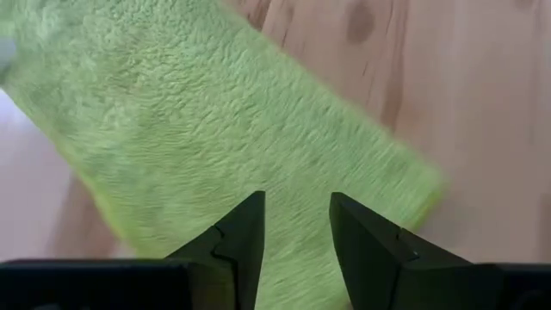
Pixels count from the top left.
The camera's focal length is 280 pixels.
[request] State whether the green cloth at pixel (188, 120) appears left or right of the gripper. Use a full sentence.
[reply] Horizontally, the green cloth is offset from the gripper to the left.
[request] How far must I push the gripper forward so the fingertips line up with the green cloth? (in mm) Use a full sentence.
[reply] The fingertips would come level with the green cloth after a forward move of 63mm.
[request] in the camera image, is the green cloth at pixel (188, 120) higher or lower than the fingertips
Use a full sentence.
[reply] In the camera image, the green cloth at pixel (188, 120) appears higher than the fingertips.
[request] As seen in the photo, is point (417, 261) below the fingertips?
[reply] Yes.
